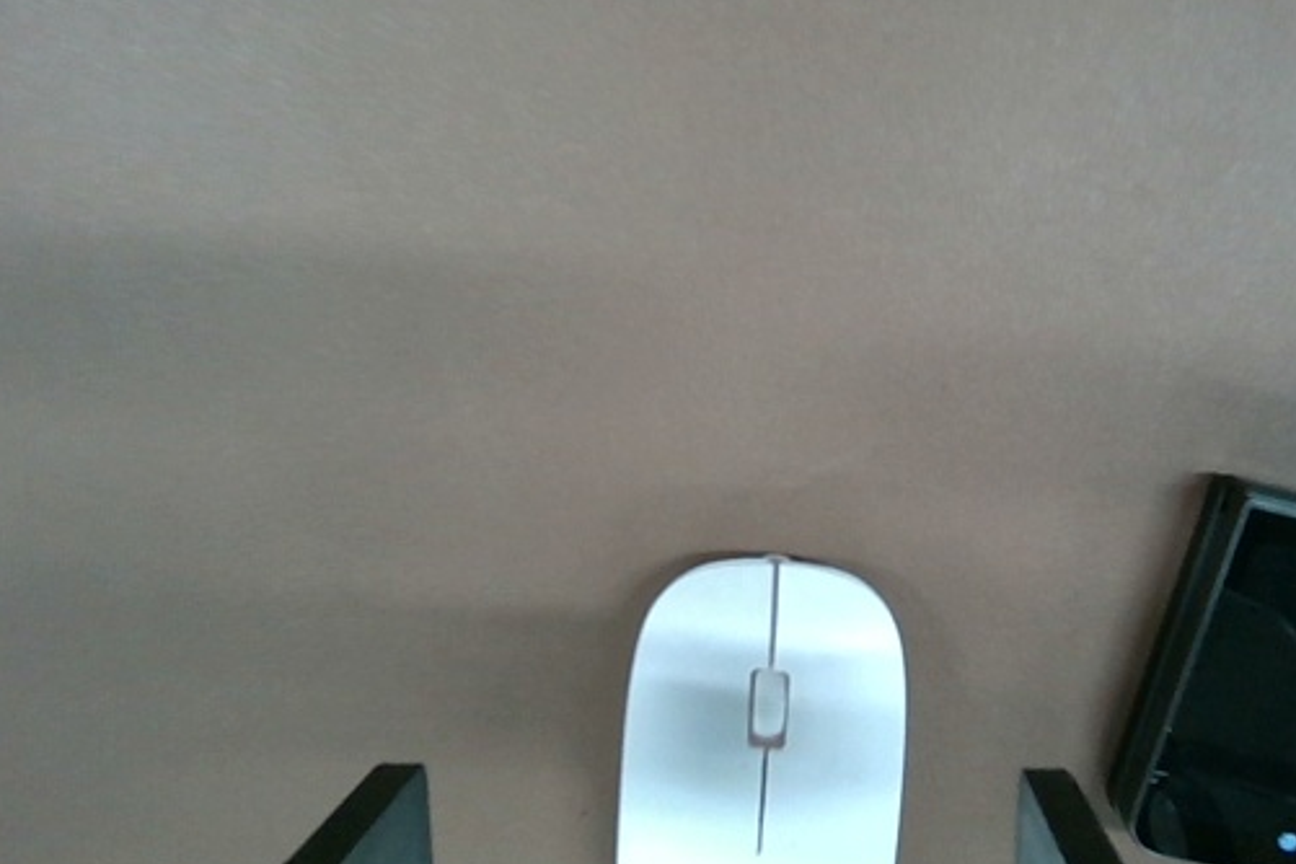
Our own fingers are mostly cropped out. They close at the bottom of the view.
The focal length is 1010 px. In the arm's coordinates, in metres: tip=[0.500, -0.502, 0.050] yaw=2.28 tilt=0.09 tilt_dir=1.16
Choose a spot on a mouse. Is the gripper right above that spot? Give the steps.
Mouse: at (761, 785)
Spot straight below the gripper: (727, 742)
Error right in the image ≈ 0.007 m
Error up in the image ≈ -0.009 m
Image right, in the arm's axes = (cos(yaw), sin(yaw)) = (cos(2.28), sin(2.28)) = (-0.651, 0.759)
Image up, in the arm's axes = (-sin(yaw), cos(yaw)) = (-0.759, -0.651)
Move = error right × image right + error up × image up = 0.007 × (-0.651, 0.759) + (-0.009) × (-0.759, -0.651) = (0.002, 0.011) m
Target = tip + move = (0.500, -0.502) + (0.002, 0.011) = (0.502, -0.491) m
Distance to move = √(0.002² + 0.011²) = 0.011 m
Lined up (within 0.02 m)? 0.011 < 0.02, so yes
